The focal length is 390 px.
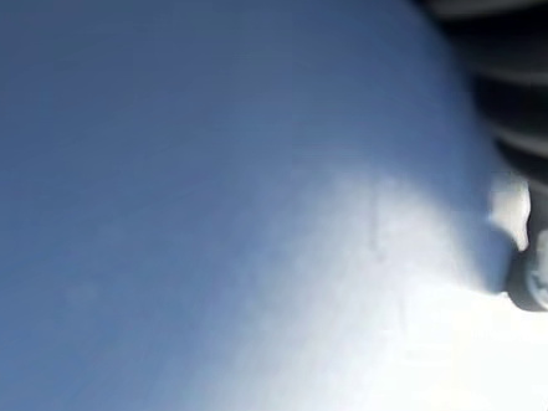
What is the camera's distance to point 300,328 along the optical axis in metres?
0.070

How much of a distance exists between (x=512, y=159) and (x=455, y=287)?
0.105 feet

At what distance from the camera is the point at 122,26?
0.053 meters

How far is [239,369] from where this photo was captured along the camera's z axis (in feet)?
0.215

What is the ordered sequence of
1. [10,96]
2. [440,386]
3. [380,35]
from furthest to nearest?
[440,386]
[380,35]
[10,96]

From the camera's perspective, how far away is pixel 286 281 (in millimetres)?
68

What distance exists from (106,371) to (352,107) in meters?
0.058

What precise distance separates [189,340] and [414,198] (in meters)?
0.052

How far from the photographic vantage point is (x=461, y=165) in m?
0.085

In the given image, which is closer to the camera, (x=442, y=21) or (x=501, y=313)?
(x=442, y=21)

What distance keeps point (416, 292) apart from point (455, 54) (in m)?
0.049

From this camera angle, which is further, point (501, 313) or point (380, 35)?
point (501, 313)

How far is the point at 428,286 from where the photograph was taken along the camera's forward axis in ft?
0.282

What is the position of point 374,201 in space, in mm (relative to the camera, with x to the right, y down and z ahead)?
(19, -1, 75)

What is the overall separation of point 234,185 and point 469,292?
69mm

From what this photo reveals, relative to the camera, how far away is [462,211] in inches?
3.47

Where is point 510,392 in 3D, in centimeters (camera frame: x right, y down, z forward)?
(7.7, 6.1, 11.6)

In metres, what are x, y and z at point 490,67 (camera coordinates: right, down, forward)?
(0.037, -0.023, 0.068)

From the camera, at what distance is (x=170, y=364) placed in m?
0.060

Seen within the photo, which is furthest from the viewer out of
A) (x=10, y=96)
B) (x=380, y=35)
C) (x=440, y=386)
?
(x=440, y=386)

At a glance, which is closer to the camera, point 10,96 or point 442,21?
point 10,96

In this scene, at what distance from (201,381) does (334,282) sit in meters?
0.030

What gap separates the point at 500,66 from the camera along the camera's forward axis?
66mm
